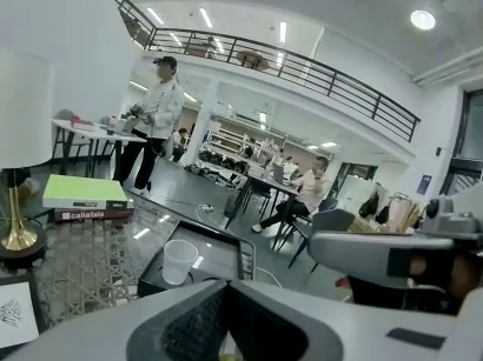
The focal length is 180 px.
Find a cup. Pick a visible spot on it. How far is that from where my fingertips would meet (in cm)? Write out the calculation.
Where the fingertips would meet: at (233, 277), depth ≈ 11.0 cm
Cup: at (180, 253), depth ≈ 36.1 cm
Forward = object depth − fingertip depth = 36.1 − 11.0 = 25.1 cm
Right of the fingertips ≈ -9.4 cm
Down from the fingertips ≈ 6.8 cm
Straight-line distance = √(forward² + right² + down²) = √(25.1² + (-9.4)² + 6.8²) = 27.7 cm
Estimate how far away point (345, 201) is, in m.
4.816
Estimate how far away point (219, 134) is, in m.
4.307
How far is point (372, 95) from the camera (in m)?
3.193
